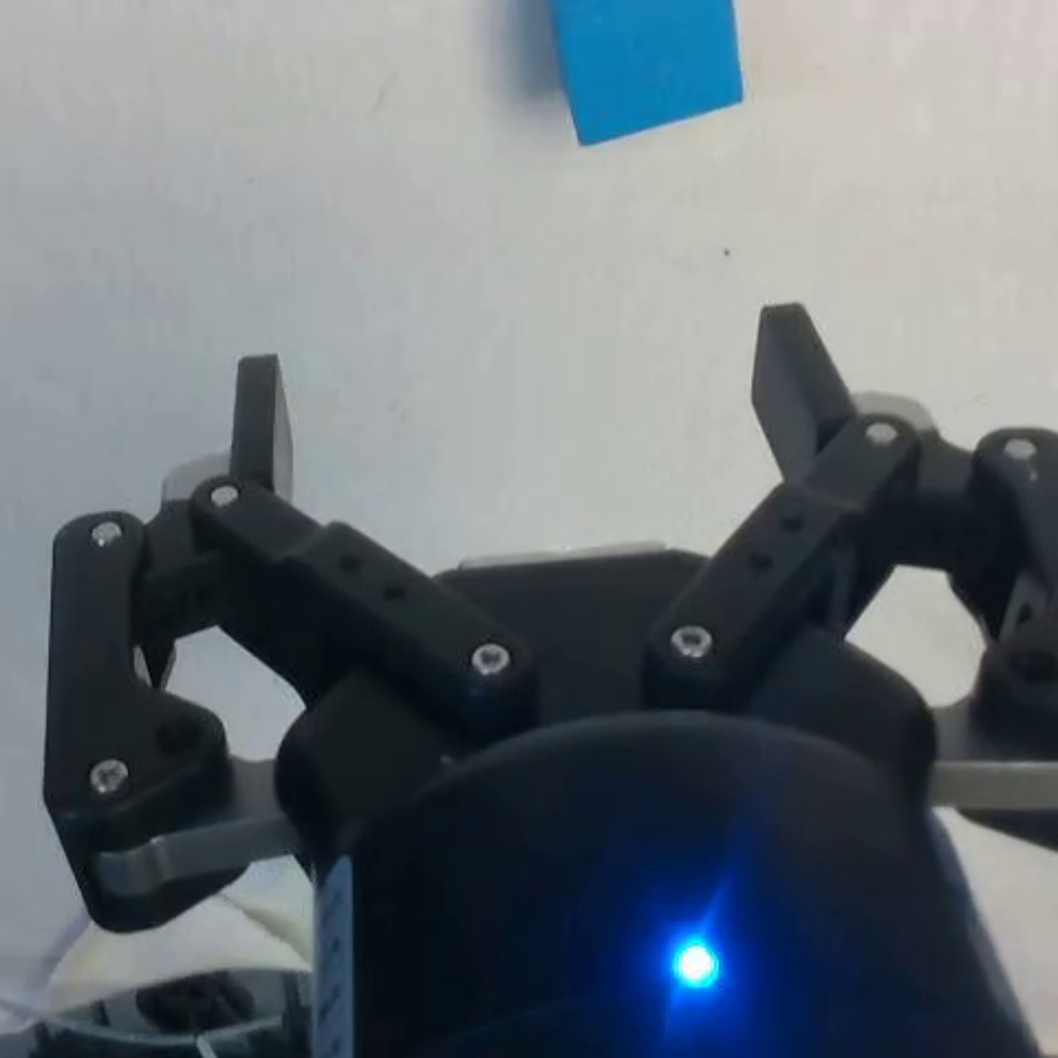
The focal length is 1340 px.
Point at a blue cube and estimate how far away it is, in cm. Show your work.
Location: (646, 65)
Opposite edges: (560, 73), (738, 58)
Apparent size = sqrt((738 - 560)**2 + (73 - 58)**2) = 179 px
True size ~ 5.1 cm
Distance from the camera = focal length * true size / apparent size = 1340 * 5.1 / 179 = 38.2 cm
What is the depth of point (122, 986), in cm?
81.2
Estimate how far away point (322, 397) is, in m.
0.54
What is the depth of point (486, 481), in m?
0.56
